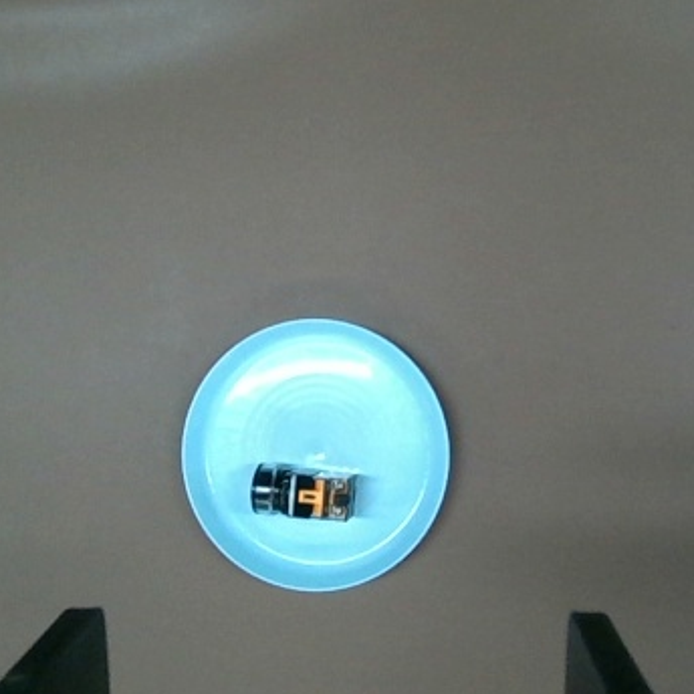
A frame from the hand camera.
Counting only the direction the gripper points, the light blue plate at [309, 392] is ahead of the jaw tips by 39.1 cm.
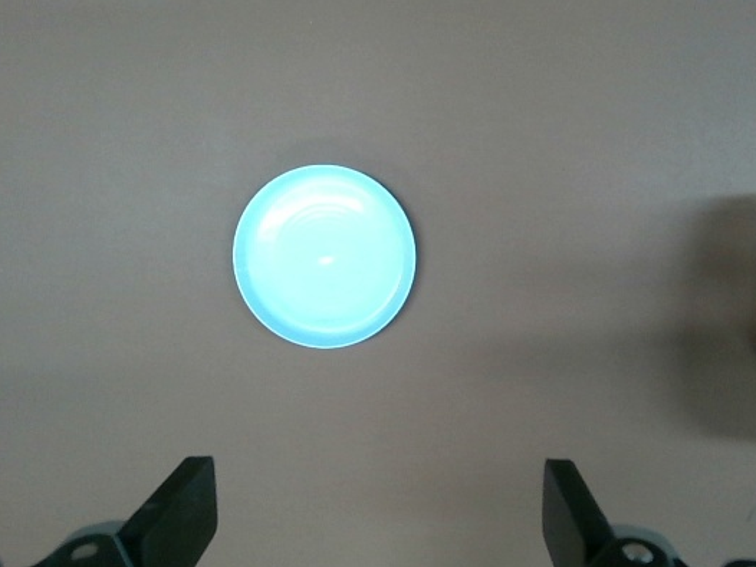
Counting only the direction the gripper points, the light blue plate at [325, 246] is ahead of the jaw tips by 42.0 cm.
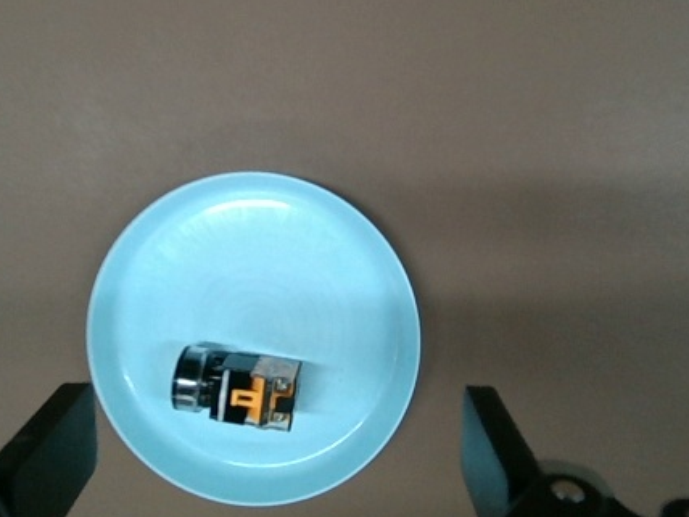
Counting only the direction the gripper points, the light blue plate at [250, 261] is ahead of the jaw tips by 19.7 cm.
